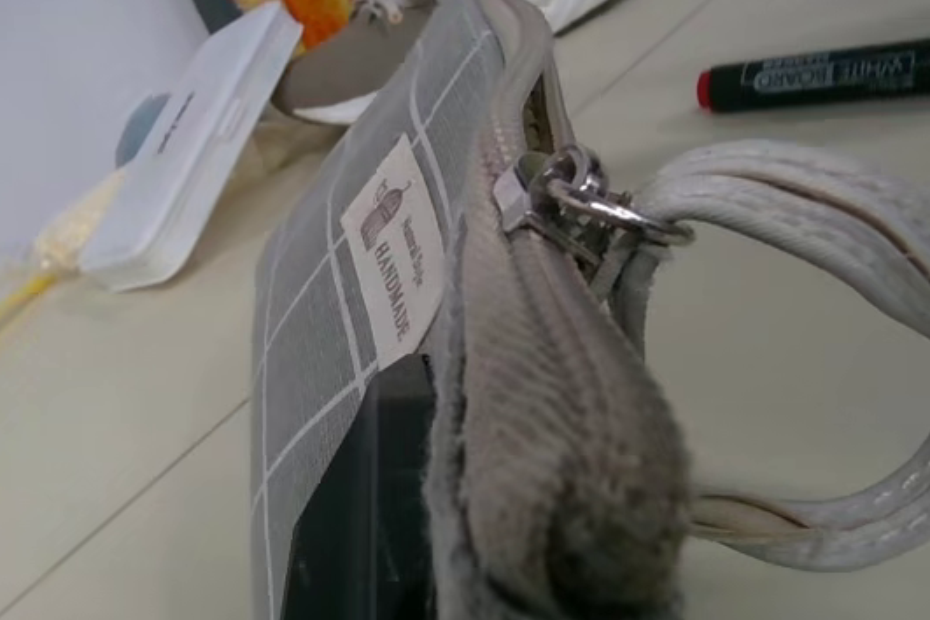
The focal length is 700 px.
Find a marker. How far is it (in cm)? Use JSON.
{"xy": [880, 70], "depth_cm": 23.2}
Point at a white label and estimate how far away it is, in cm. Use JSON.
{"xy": [389, 223], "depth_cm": 13.5}
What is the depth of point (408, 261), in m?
0.125
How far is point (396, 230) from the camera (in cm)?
13.2
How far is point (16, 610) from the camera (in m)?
0.201
